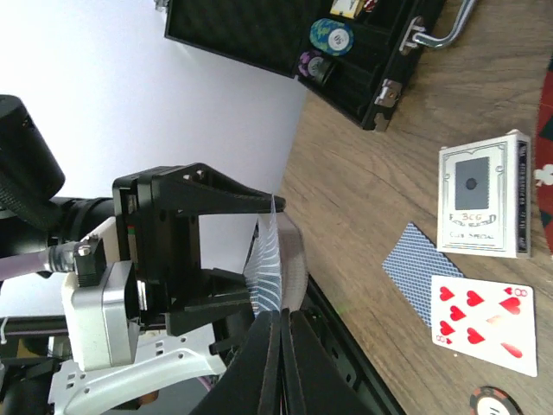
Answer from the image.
If you stretched a string from the open black hinged case seen at (286, 34) straight to the white card box seen at (485, 194), how long would it be? [centimeters] Round it. Just the number.
39
How far is point (85, 194) located from the face-down card seen at (416, 260)? [centimeters] Round it. Just the number.
54
Find the depth of the open black hinged case seen at (286, 34). [centimeters] Round it. Just the number.
51
